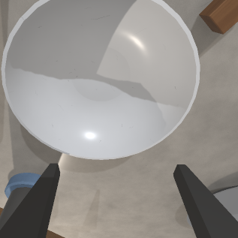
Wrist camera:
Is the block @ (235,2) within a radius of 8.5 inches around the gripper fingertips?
yep
